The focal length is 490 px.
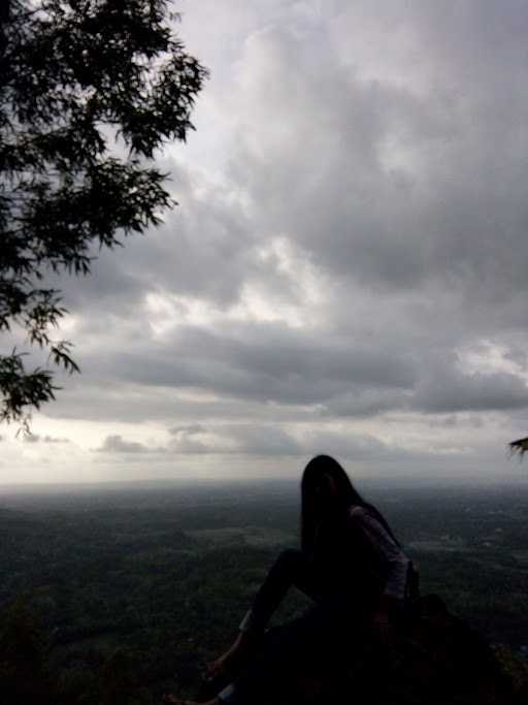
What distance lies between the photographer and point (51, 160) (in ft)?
25.9

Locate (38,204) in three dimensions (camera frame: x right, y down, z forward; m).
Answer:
(-3.53, -2.31, 7.61)

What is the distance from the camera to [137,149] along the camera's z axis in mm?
8250

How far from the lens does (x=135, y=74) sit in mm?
8133

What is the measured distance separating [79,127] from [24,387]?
14.1 feet

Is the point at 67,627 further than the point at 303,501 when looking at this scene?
Yes

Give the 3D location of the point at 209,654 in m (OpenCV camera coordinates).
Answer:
(-7.26, 40.49, 65.19)

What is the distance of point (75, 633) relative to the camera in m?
71.4

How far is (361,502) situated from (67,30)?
824 centimetres

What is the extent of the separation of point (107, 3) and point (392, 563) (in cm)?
905

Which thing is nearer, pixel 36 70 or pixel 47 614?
pixel 36 70

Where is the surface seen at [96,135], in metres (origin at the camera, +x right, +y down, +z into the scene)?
(-2.76, -3.57, 8.01)

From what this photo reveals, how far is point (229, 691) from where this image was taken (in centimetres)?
384

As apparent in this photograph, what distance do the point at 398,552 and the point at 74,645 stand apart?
7916 centimetres

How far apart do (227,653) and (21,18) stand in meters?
9.18

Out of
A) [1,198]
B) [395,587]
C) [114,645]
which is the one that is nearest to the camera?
[395,587]

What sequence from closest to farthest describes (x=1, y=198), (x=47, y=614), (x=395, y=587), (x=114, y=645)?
(x=395, y=587) → (x=1, y=198) → (x=114, y=645) → (x=47, y=614)

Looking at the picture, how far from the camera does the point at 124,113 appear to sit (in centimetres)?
803

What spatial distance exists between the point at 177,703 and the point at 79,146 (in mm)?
7768

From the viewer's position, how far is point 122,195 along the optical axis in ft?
26.2

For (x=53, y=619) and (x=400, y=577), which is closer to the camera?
(x=400, y=577)

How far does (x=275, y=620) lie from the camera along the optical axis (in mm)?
76625

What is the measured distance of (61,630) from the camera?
7162 cm
